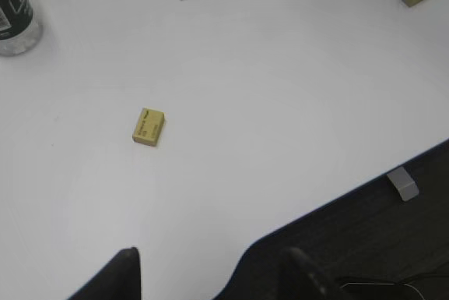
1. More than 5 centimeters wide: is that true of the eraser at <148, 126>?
no
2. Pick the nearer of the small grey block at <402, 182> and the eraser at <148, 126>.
the eraser
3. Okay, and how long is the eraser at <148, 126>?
approx. 3.5 centimeters
